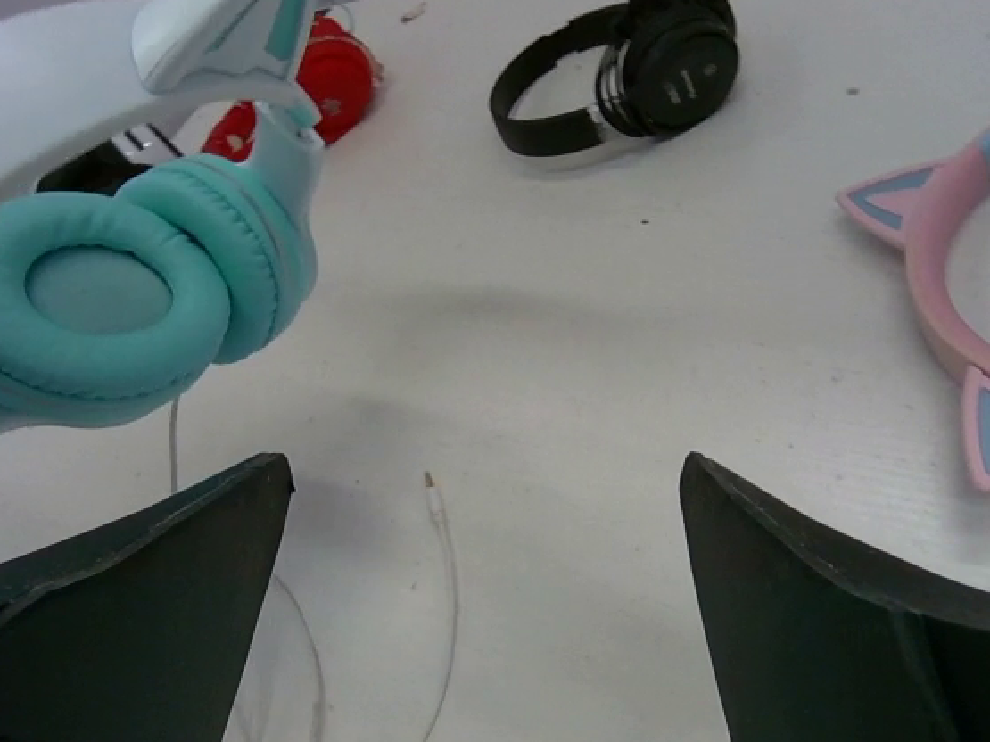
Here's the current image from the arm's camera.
Judging by the image, which way, down or up, should the headphones at [668, 66] go to reach the cat ear at [878, 204]?
down
With the headphones at [668, 66] held still, would the gripper need to move right to line up with it?
yes
As seen in the frame, on which horizontal side of the cat ear at [878, 204] are the fingertips?
left
